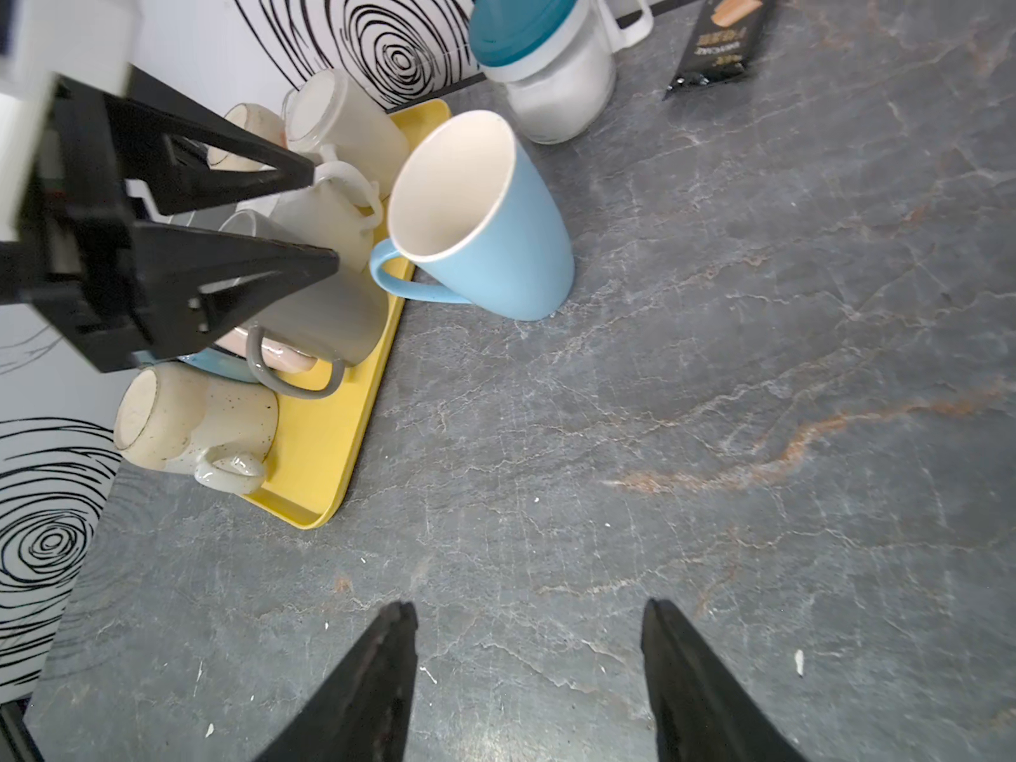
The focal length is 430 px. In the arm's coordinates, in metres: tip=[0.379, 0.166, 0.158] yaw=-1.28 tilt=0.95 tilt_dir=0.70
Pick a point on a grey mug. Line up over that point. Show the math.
Grey mug: pixel (328, 321)
Where the gripper would land: (666, 584)
Offset right in the picture ≈ -0.225 m
Offset up in the picture ≈ 0.175 m
Picture right, in the arm's axes = (cos(yaw), sin(yaw)) = (cos(-1.28), sin(-1.28)) = (0.287, -0.958)
Picture up, in the arm's axes = (-sin(yaw), cos(yaw)) = (0.958, 0.287)
Move = offset right × picture right + offset up × picture up = -0.225 × (0.287, -0.958) + 0.175 × (0.958, 0.287) = (0.103, 0.266) m
New position = tip + move = (0.379, 0.166) + (0.103, 0.266) = (0.482, 0.432) m
Distance to move = √(0.103² + 0.266²) = 0.285 m
Lined up already (within 0.02 m)? 0.285 ≥ 0.02, so no
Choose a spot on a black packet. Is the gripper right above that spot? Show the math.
Black packet: pixel (739, 25)
Where the gripper would land: (666, 584)
Offset right in the picture ≈ 0.088 m
Offset up in the picture ≈ 0.301 m
Picture right, in the arm's axes = (cos(yaw), sin(yaw)) = (cos(-1.28), sin(-1.28)) = (0.287, -0.958)
Picture up, in the arm's axes = (-sin(yaw), cos(yaw)) = (0.958, 0.287)
Move = offset right × picture right + offset up × picture up = 0.088 × (0.287, -0.958) + 0.301 × (0.958, 0.287) = (0.314, 0.002) m
New position = tip + move = (0.379, 0.166) + (0.314, 0.002) = (0.693, 0.168) m
Distance to move = √(0.314² + 0.002²) = 0.314 m
Lined up (within 0.02 m)? 0.314 ≥ 0.02, so no
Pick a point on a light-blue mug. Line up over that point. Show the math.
Light-blue mug: pixel (510, 242)
Where the gripper would land: (666, 584)
Offset right in the picture ≈ -0.040 m
Offset up in the picture ≈ 0.153 m
Picture right, in the arm's axes = (cos(yaw), sin(yaw)) = (cos(-1.28), sin(-1.28)) = (0.287, -0.958)
Picture up, in the arm's axes = (-sin(yaw), cos(yaw)) = (0.958, 0.287)
Move = offset right × picture right + offset up × picture up = -0.040 × (0.287, -0.958) + 0.153 × (0.958, 0.287) = (0.135, 0.082) m
New position = tip + move = (0.379, 0.166) + (0.135, 0.082) = (0.514, 0.248) m
Distance to move = √(0.135² + 0.082²) = 0.158 m
Lined up already (within 0.02 m)? 0.158 ≥ 0.02, so no
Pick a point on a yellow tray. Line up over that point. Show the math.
Yellow tray: pixel (320, 432)
Where the gripper would land: (666, 584)
Offset right in the picture ≈ -0.284 m
Offset up in the picture ≈ 0.110 m
Picture right, in the arm's axes = (cos(yaw), sin(yaw)) = (cos(-1.28), sin(-1.28)) = (0.287, -0.958)
Picture up, in the arm's axes = (-sin(yaw), cos(yaw)) = (0.958, 0.287)
Move = offset right × picture right + offset up × picture up = -0.284 × (0.287, -0.958) + 0.110 × (0.958, 0.287) = (0.024, 0.304) m
New position = tip + move = (0.379, 0.166) + (0.024, 0.304) = (0.403, 0.470) m
Distance to move = √(0.024² + 0.304²) = 0.305 m
Lined up already (within 0.02 m)? 0.305 ≥ 0.02, so no
